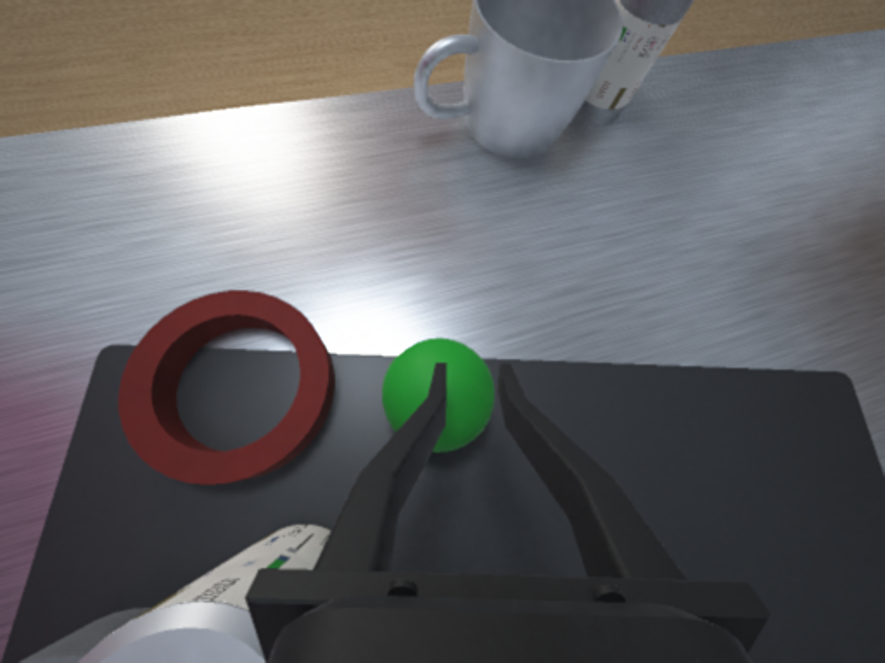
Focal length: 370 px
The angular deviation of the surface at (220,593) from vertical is 0 deg.
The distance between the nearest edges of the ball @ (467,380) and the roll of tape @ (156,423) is 0.03m.
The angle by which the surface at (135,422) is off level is 0 deg.
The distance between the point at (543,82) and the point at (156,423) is 0.30m.
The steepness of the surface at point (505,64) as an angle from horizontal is 89 deg.
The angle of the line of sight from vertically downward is 19 deg.
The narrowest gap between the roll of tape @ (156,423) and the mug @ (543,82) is 0.17m.
